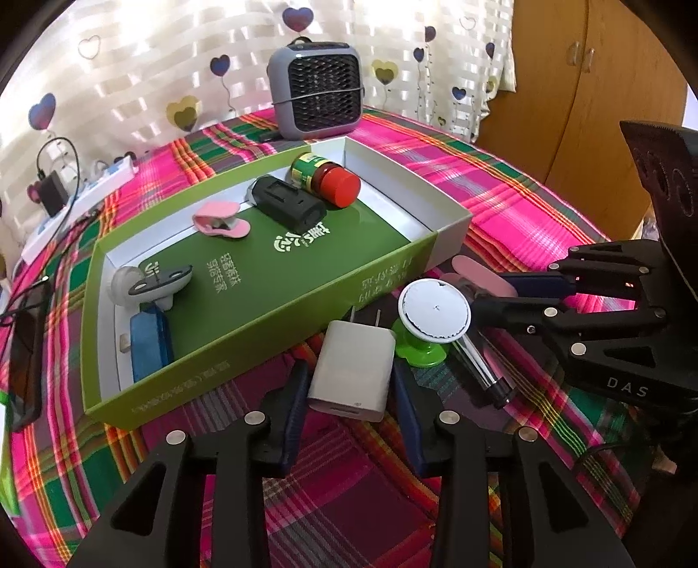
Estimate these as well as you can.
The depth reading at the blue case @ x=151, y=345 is 11 cm.
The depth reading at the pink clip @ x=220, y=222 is 17 cm.
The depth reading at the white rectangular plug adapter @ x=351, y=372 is 11 cm.
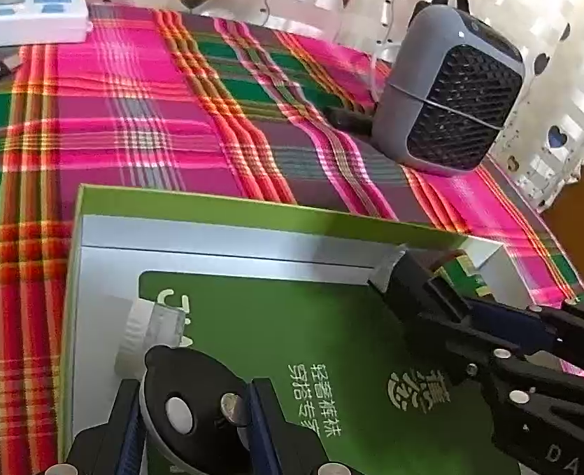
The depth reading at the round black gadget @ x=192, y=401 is 10 cm.
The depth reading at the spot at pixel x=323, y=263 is 21 cm.
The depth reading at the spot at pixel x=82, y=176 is 20 cm.
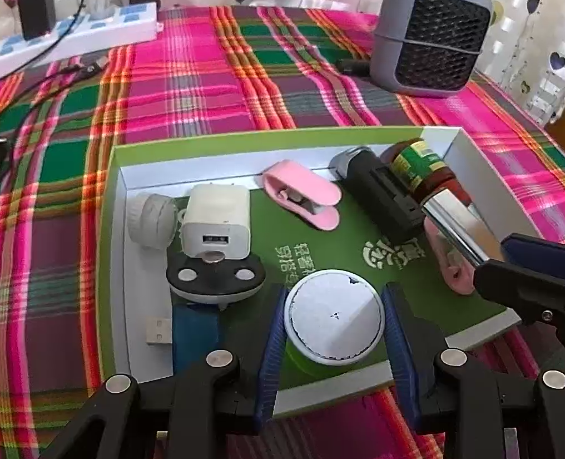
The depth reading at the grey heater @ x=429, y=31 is 25 cm.
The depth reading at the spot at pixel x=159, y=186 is 20 cm.
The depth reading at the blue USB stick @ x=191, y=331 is 14 cm.
